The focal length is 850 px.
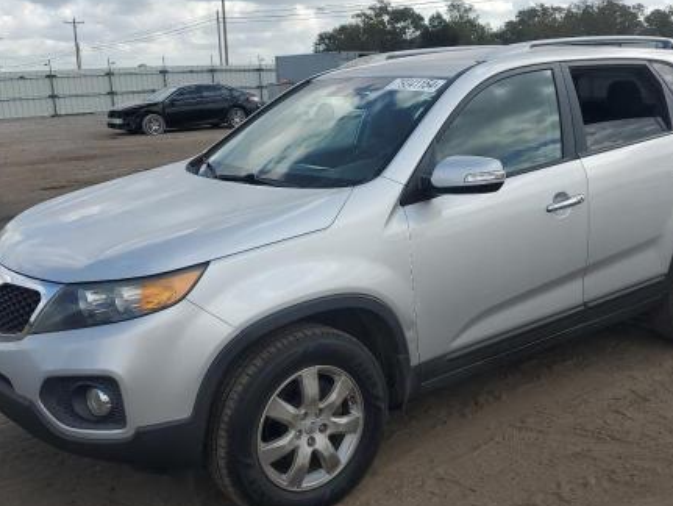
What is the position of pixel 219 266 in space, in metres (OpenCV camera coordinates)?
(-0.41, 0.05, 3.03)

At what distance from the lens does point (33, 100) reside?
133 feet

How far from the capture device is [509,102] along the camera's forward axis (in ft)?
13.0

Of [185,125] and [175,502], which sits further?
[185,125]

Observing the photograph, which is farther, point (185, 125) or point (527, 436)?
point (185, 125)

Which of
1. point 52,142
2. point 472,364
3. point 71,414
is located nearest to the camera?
point 71,414

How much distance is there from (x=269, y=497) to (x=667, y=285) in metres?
2.60

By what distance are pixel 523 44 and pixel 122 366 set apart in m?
2.63

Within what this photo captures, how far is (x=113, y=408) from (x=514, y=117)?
7.32ft

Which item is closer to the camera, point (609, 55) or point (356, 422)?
point (356, 422)

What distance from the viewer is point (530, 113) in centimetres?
403

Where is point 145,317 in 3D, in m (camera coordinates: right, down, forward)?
(-0.65, 0.22, 2.93)

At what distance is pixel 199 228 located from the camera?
322cm

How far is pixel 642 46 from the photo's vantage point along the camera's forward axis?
482 centimetres

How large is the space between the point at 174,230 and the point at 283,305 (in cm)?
53

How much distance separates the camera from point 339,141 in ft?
12.9

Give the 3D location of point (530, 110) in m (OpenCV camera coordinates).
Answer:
(0.92, -0.68, 4.04)

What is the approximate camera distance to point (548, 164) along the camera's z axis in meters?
3.99

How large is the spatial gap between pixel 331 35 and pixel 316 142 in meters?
65.8

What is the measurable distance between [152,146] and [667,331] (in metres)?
17.7

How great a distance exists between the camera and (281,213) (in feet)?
10.8

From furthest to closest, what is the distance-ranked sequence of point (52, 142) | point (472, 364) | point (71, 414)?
point (52, 142), point (472, 364), point (71, 414)

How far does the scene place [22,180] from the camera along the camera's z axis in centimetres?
1454
